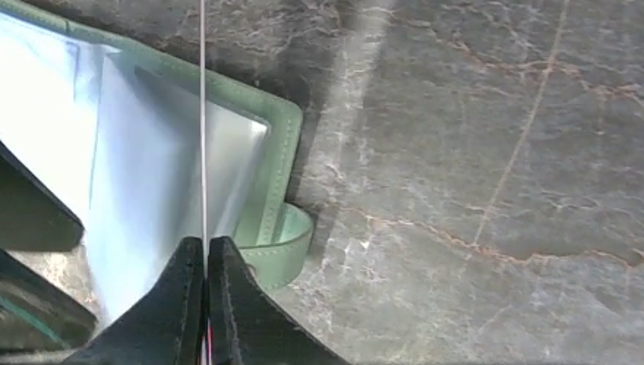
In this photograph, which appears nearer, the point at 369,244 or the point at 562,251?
the point at 562,251

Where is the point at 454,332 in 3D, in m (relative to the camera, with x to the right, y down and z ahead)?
(0.046, 0.053, 0.237)

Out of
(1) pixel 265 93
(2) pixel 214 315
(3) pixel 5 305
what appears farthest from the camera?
(1) pixel 265 93

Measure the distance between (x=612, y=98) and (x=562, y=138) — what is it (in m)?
0.02

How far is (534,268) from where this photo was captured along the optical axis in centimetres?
21.8

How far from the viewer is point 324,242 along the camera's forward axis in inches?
9.45

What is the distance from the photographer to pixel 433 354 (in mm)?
244

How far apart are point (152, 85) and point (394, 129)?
91 mm

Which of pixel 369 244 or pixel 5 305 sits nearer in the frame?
pixel 5 305

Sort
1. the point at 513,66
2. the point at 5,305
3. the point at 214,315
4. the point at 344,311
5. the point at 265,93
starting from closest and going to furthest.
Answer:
1. the point at 214,315
2. the point at 5,305
3. the point at 513,66
4. the point at 265,93
5. the point at 344,311

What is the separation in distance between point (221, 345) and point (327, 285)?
0.542 feet

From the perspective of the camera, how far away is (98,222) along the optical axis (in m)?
0.26

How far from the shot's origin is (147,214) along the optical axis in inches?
9.74

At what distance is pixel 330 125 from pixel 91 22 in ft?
0.34

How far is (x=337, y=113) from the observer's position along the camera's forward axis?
0.713 feet

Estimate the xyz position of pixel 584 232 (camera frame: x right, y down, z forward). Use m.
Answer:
(0.078, 0.015, 0.207)

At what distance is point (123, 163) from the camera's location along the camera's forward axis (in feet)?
0.81

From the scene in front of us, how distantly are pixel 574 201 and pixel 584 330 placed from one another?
0.05 m

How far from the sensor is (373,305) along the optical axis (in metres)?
0.24

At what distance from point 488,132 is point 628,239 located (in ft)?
0.17

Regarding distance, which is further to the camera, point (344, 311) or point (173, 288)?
point (344, 311)

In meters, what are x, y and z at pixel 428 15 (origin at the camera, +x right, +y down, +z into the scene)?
(0.030, -0.050, 0.196)

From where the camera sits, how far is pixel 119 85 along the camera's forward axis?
236 mm
